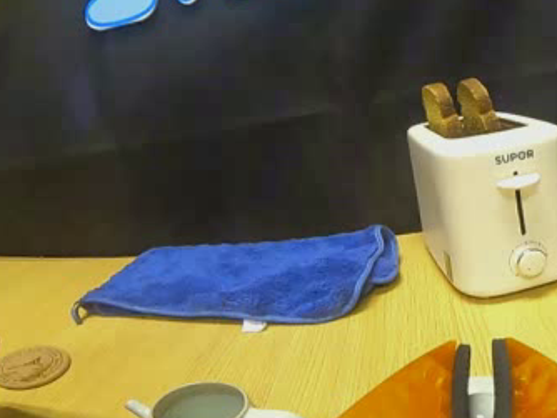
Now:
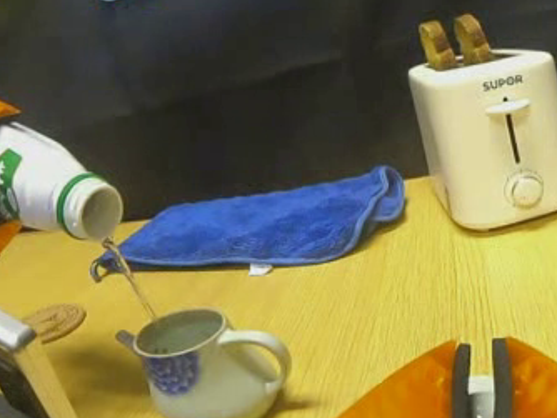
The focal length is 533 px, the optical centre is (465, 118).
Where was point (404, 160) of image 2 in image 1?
[396, 216]
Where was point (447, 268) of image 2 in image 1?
[451, 337]
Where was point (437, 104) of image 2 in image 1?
[443, 171]
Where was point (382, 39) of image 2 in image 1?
[380, 93]
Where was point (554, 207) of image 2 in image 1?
[555, 277]
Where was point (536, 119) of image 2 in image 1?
[543, 193]
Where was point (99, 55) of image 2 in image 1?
[85, 86]
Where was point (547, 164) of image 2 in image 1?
[552, 236]
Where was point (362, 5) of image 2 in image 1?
[361, 57]
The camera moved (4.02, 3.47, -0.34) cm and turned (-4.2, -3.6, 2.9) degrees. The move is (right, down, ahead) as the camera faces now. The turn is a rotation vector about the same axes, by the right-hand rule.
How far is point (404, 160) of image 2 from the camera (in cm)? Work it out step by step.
Same point in image 1: (396, 216)
Lens distortion: too large to triangulate
Depth: about 75.7 cm
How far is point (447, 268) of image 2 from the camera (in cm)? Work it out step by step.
Same point in image 1: (451, 337)
Lens distortion: too large to triangulate
Depth: about 43.8 cm
